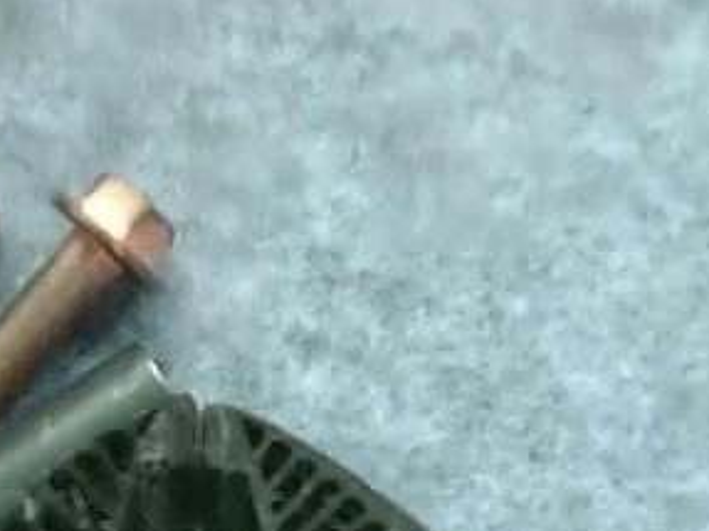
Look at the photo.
(1) the depth at the surface at (240, 364)?
Solution: approx. 0.170m
(2) how much deeper in the frame is the surface at (119, 149) than the surface at (218, 492)
Solution: approx. 0.062m
(3) Distance of the surface at (137, 500) from the lens?
Solution: approx. 0.110m
(4) distance from camera to the surface at (53, 201)?
Solution: approx. 0.173m
(5) The surface at (53, 201) from the surface at (641, 290), distance?
Solution: approx. 0.093m
(6) How far is the surface at (596, 159) located from the surface at (119, 149)?
Solution: approx. 0.077m
(7) Say the depth of the surface at (596, 159).
Solution: approx. 0.182m
